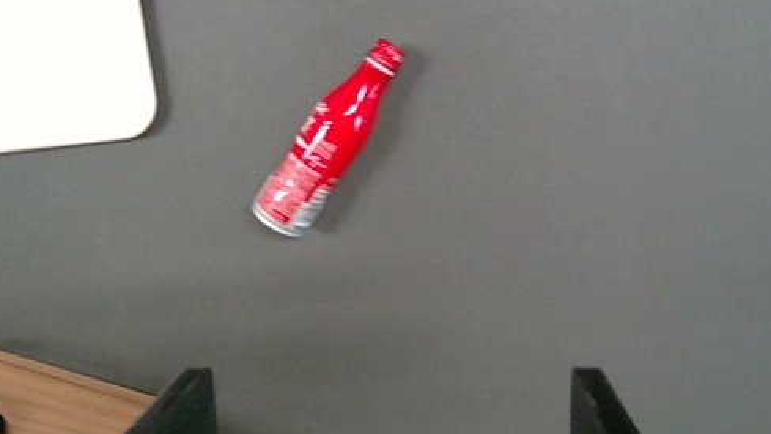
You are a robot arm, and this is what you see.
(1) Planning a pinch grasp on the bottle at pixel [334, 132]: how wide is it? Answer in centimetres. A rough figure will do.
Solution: 5 centimetres
